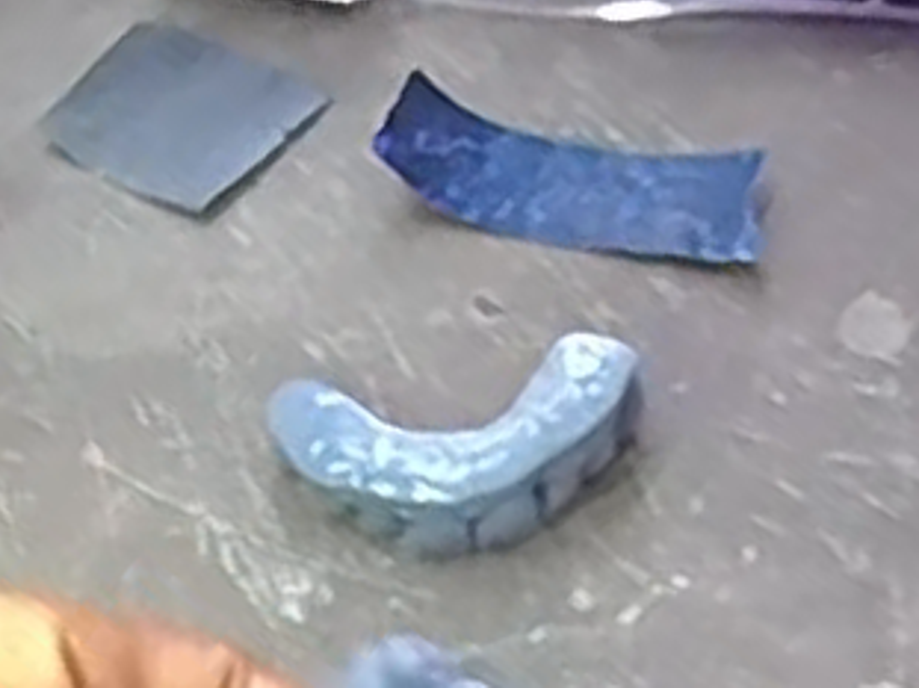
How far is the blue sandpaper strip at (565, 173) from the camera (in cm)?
28.7
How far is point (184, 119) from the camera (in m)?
0.293
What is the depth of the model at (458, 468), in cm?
25.0
